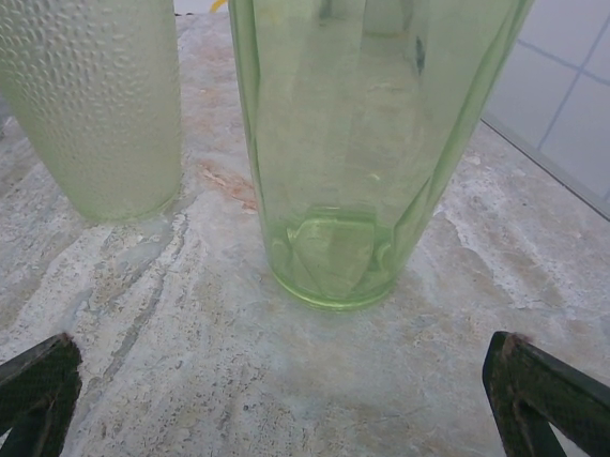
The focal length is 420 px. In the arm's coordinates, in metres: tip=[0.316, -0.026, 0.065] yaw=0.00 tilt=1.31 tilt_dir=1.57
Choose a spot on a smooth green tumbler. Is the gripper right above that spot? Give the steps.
Smooth green tumbler: pixel (370, 48)
Spot straight below the gripper: (280, 451)
Error right in the image ≈ 0.020 m
Error up in the image ≈ 0.044 m
Image right, in the arm's axes = (cos(yaw), sin(yaw)) = (cos(0.00), sin(0.00)) = (1.000, 0.000)
Image up, in the arm's axes = (-sin(yaw), cos(yaw)) = (0.000, 1.000)
Move = error right * image right + error up * image up = 0.020 * (1.000, 0.000) + 0.044 * (0.000, 1.000) = (0.020, 0.044) m
Goal = tip + move = (0.316, -0.026) + (0.020, 0.044) = (0.336, 0.018) m
Length of the move = sqrt(0.020^2 + 0.044^2) = 0.048 m
Lined up (within 0.02 m)? 0.048 >= 0.02, so no
